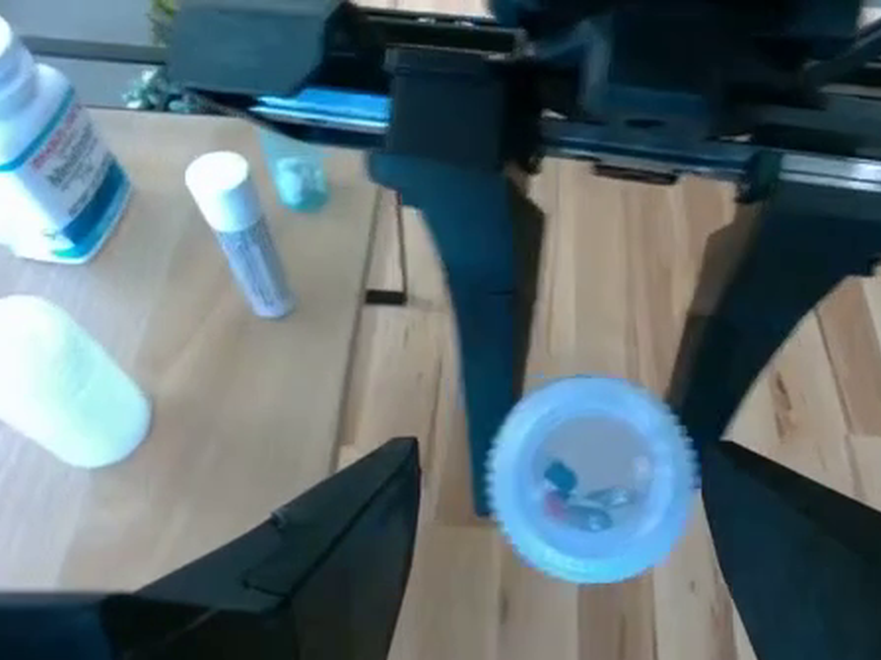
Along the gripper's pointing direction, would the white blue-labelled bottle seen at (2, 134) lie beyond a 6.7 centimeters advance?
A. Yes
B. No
A.
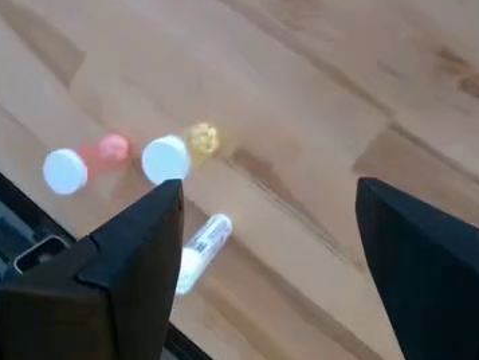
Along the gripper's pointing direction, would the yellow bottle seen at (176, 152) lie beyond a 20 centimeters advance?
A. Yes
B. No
B.
